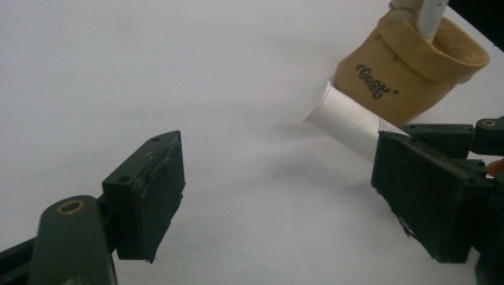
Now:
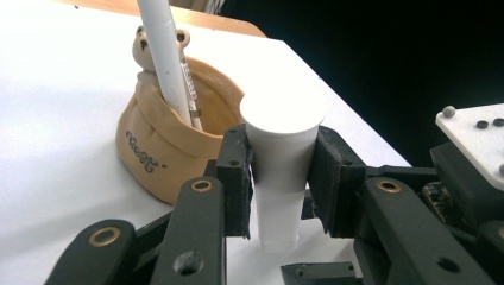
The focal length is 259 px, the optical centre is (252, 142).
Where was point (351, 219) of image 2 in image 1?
on the gripper
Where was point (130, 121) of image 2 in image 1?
[364, 56]
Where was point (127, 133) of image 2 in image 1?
[359, 66]
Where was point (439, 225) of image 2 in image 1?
on the gripper
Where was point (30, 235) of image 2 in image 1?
[298, 129]
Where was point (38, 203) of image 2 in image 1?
[297, 111]
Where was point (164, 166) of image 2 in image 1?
[396, 92]
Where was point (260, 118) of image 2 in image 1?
out of view
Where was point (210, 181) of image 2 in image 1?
on the gripper
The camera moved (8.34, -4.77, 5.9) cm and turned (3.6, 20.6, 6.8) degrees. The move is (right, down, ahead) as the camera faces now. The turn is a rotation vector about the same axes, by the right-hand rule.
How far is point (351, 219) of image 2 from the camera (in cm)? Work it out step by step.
In image 1: it moves with the camera, so can't triangulate
Depth by eye ~ 8.3 cm
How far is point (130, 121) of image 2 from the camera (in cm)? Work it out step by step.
In image 1: (364, 56)
Lens distortion: small
Without the rotation = (364, 56) rotated by (-3.6, -20.6, -6.8) degrees = (255, 73)
Parallax in x = 255 - 130 = 125 px
Pixels from centre = 255 - 252 = 3 px
Depth = (focal length * move right - pixels from centre * move ahead) / parallax = (259 * 8.34 - 3 * 5.9) / 125 = (2160.06 - 17.7) / 125 = 2142.36 / 125 = 17.1 cm
